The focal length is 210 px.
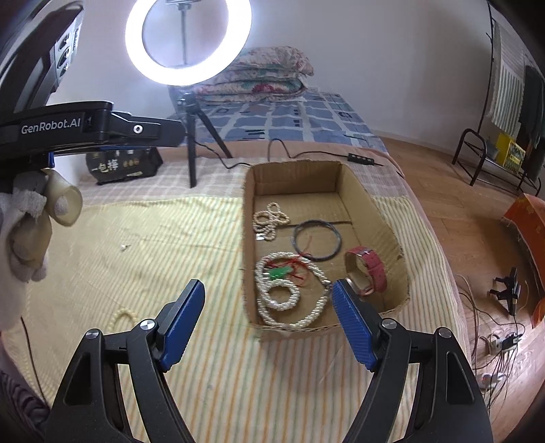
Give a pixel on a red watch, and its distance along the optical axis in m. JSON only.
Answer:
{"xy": [369, 270], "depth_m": 0.193}

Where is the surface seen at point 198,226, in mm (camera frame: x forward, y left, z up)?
(328, 114, 0)

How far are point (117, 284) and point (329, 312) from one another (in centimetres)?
30.2

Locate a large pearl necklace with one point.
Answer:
[283, 300]

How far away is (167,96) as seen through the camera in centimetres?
92.4

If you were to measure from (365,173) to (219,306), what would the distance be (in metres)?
0.399

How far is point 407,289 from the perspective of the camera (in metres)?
0.173

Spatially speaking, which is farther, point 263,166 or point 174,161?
point 174,161

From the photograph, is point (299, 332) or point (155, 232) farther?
point (155, 232)

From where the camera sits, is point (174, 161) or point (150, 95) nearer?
point (174, 161)

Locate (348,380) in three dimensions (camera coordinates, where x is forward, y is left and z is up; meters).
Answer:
(0.165, -0.085, -0.162)

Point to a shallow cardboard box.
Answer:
(248,239)

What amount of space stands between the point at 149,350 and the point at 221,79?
1192mm

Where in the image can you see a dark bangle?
(317, 240)

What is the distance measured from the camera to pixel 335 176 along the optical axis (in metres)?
0.352

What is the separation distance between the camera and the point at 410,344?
5.6 centimetres

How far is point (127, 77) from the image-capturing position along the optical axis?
58.5 centimetres

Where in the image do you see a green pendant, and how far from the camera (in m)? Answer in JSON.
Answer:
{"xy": [279, 272], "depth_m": 0.255}

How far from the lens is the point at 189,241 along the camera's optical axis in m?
0.307

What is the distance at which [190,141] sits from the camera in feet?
1.281

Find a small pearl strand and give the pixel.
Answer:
(269, 219)

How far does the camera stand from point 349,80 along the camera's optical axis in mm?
1180

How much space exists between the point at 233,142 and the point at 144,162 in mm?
253
